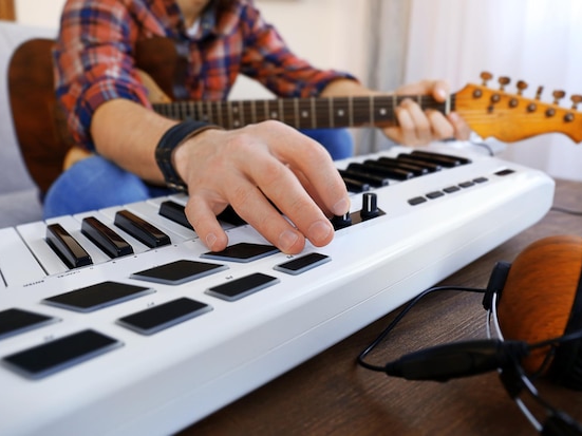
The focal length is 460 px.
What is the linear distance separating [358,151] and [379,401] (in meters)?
1.82

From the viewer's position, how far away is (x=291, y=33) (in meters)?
2.06

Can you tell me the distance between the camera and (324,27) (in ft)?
7.05

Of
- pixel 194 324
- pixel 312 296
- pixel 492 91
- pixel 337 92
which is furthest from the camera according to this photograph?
pixel 337 92

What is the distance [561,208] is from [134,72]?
821 mm

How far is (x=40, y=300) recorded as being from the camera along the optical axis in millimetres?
255

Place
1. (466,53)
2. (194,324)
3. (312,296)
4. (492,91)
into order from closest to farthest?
(194,324) → (312,296) → (492,91) → (466,53)

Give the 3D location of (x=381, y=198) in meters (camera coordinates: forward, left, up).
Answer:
(0.45, -0.09, 0.02)

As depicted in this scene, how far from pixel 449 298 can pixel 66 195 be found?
20.8 inches

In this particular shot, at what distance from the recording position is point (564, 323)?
25cm

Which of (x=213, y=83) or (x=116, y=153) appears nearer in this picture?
(x=116, y=153)

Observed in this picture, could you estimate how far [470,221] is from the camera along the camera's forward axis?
0.42 meters

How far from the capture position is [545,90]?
136 cm

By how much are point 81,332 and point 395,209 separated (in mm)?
290

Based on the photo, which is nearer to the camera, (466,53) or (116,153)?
(116,153)

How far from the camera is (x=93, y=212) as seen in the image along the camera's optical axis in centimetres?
45

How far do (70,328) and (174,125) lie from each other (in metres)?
0.41

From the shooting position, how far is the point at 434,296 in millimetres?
387

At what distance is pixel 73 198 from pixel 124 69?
0.34 metres

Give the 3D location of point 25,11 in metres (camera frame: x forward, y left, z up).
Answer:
(1.56, 0.90, 0.71)

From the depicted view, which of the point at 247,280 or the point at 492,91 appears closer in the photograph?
the point at 247,280

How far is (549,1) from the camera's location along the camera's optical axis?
134 centimetres

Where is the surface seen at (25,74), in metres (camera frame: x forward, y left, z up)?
(1.20, 0.70, 0.38)
